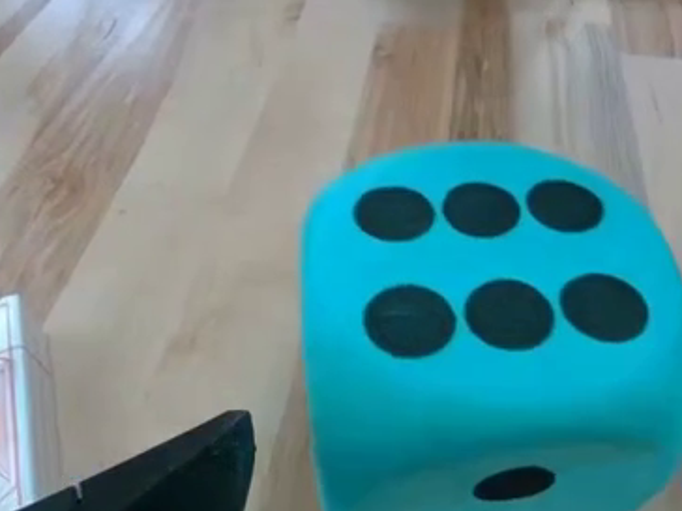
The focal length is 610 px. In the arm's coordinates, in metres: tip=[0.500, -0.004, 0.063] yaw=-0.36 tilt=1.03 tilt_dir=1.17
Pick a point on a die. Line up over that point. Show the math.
Die: pixel (503, 354)
Spot straight below the gripper: (481, 439)
Offset right in the picture: about 0.003 m
Offset up in the picture: about 0.011 m
Picture right, in the arm's axes = (cos(yaw), sin(yaw)) = (cos(-0.36), sin(-0.36)) = (0.936, -0.352)
Picture up, in the arm's axes = (-sin(yaw), cos(yaw)) = (0.352, 0.936)
Move = offset right * picture right + offset up * picture up = 0.003 * (0.936, -0.352) + 0.011 * (0.352, 0.936) = (0.007, 0.009) m
Goal = tip + move = (0.500, -0.004) + (0.007, 0.009) = (0.507, 0.005) m
Length of the move = sqrt(0.007^2 + 0.009^2) = 0.011 m
Lined up to begin with (within 0.02 m)? 0.011 < 0.02, so yes
